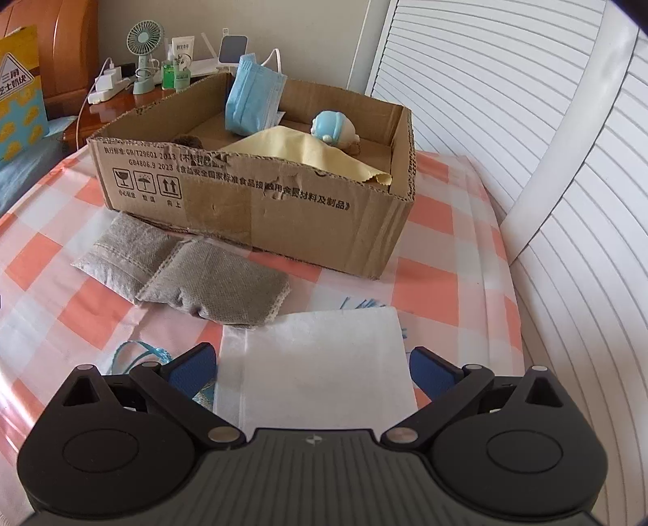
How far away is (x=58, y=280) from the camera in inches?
6.98

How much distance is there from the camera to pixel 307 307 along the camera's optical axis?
0.667 feet

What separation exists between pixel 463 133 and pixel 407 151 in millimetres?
321

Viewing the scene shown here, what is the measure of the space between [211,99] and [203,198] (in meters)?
0.226

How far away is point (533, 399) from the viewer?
0.071m

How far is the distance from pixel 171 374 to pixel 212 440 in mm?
47

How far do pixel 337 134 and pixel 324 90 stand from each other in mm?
97

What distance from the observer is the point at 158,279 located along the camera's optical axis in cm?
18.4

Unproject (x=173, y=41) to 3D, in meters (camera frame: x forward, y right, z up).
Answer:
(0.460, -0.317, 0.531)

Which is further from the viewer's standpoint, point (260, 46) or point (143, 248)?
point (260, 46)

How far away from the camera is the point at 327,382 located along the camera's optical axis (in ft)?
0.505

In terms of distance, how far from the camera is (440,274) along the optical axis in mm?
239

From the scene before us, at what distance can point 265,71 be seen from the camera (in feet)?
0.900

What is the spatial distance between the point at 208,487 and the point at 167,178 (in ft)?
0.658

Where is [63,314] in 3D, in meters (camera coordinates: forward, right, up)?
(0.162, -0.183, -0.026)

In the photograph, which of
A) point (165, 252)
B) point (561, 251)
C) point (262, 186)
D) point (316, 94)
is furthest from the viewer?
point (316, 94)

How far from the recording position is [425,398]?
16.6cm

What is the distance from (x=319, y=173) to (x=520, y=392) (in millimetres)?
144

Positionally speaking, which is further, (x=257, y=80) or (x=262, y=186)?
(x=257, y=80)

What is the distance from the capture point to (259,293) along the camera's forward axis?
0.634 feet

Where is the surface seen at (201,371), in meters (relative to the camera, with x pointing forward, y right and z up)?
(0.113, -0.047, -0.038)

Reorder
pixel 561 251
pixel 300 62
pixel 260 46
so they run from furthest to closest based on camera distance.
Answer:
pixel 300 62, pixel 260 46, pixel 561 251

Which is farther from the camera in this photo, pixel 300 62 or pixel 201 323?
pixel 300 62
